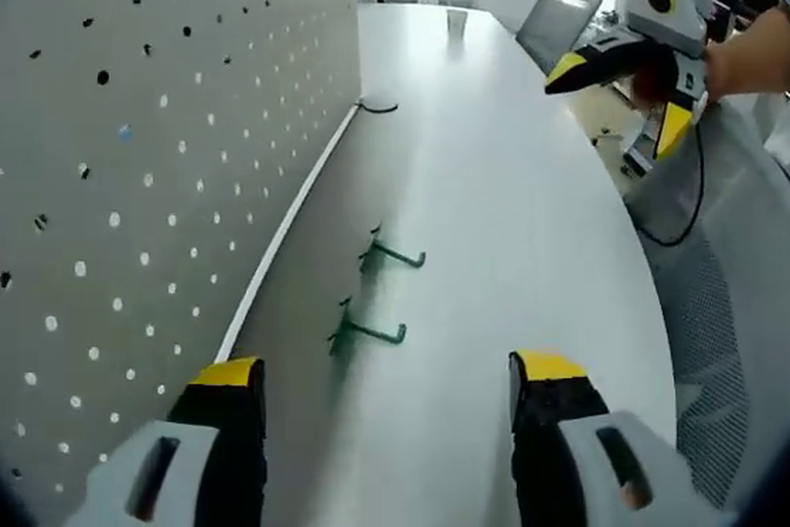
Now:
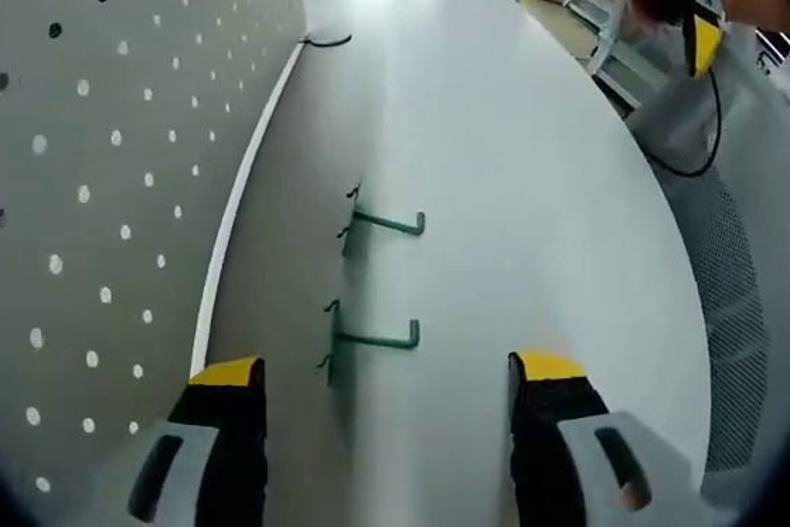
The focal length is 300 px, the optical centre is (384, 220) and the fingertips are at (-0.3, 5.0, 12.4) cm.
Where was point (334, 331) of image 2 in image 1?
[343, 320]
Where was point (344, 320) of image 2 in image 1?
[352, 315]
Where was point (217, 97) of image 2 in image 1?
[267, 135]
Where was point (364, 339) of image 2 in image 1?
[364, 329]
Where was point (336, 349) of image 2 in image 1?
[342, 331]
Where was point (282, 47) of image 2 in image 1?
[338, 109]
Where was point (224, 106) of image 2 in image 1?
[271, 144]
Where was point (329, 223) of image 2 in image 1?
[354, 248]
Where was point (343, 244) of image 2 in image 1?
[361, 264]
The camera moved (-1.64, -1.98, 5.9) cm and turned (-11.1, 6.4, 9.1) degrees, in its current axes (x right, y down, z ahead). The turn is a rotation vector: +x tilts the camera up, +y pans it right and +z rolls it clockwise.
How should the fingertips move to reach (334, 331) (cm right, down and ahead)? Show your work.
Same point in image 1: (343, 320)
Lens distortion: small
Without the rotation = (343, 320) rotated by (11.1, -6.4, -9.1) degrees = (322, 268)
Disparity in y = 268 - 331 = -63 px
Pixels from centre = 268 - 220 = 48 px
Depth = (focal length · move down - pixels from centre · move ahead) / disparity = (300 · (-1.98) - 48 · 5.9) / (-63) = (-594 - 283.2) / (-63) = -877.2 / (-63) = 13.9 cm
Right of the camera ≈ -2.5 cm
Down from the camera ≈ 5.5 cm
From the fingertips = (right, down, depth) - fingertips = (-2.5, 5.5, 13.9) - (-0.3, 5.0, 12.4) = (-2.2, 0.5, 1.5) cm
Would the fingertips close on that exact spot? maybe
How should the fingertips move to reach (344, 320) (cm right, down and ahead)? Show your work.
Same point in image 1: (352, 315)
Lens distortion: small
Without the rotation = (352, 315) rotated by (11.1, -6.4, -9.1) degrees = (330, 261)
Disparity in y = 261 - 320 = -59 px
Pixels from centre = 261 - 220 = 41 px
Depth = (focal length · move down - pixels from centre · move ahead) / disparity = (300 · (-1.98) - 41 · 5.9) / (-59) = (-594 - 241.9) / (-59) = -835.9 / (-59) = 14.2 cm
Right of the camera ≈ -2.0 cm
Down from the camera ≈ 5.0 cm
From the fingertips = (right, down, depth) - fingertips = (-2.0, 5.0, 14.2) - (-0.3, 5.0, 12.4) = (-1.7, 0.0, 1.8) cm
Would the fingertips close on that exact spot? no
